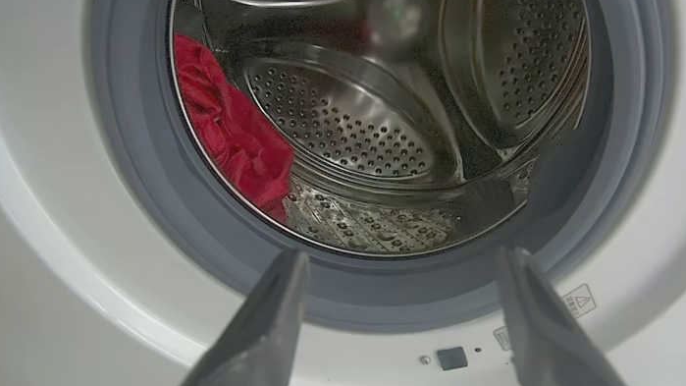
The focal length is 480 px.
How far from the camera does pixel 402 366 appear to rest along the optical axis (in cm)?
39.7

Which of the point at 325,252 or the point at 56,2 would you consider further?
the point at 325,252

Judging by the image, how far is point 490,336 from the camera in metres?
0.370

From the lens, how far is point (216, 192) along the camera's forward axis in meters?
0.416

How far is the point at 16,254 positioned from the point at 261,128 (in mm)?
232

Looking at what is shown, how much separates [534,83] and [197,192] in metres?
0.475

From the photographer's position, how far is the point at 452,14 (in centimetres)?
61.7

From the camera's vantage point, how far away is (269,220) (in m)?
0.441

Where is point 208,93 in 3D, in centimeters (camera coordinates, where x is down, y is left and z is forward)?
(-8.5, 11.5, 44.8)

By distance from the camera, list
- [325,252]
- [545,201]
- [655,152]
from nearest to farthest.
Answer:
[655,152], [545,201], [325,252]

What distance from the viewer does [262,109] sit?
73.1cm

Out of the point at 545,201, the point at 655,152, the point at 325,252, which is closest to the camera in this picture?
the point at 655,152

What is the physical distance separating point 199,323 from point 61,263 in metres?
0.107

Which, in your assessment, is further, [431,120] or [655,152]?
[431,120]

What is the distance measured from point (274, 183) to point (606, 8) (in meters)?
0.334

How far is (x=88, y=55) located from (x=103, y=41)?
17mm

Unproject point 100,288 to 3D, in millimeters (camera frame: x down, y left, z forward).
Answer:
(73, 182, 388)

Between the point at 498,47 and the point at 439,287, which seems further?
the point at 498,47

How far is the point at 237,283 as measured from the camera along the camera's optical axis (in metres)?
0.376

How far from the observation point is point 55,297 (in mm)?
385

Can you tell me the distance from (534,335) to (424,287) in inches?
12.21

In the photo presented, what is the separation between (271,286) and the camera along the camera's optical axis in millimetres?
103

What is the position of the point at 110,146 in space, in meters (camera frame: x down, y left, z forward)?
(-0.029, 0.150, 0.341)
